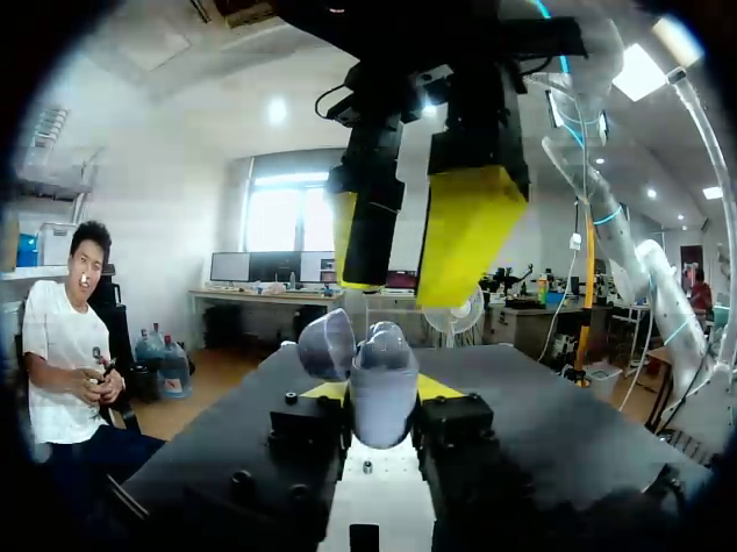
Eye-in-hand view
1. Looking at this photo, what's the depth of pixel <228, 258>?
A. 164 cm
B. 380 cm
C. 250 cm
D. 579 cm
C
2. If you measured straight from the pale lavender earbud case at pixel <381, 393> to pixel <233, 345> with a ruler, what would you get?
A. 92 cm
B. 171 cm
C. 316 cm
C
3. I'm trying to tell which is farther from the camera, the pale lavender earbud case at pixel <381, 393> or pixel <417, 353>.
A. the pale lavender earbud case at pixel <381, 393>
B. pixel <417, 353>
B
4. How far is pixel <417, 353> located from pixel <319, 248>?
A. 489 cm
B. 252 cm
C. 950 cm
B
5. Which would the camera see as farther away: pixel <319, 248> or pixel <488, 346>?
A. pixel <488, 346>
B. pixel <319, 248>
B
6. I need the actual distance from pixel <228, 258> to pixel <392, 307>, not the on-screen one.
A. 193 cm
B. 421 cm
A
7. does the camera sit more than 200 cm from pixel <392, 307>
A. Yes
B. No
A
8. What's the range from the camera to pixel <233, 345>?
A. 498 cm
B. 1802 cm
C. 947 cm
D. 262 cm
D
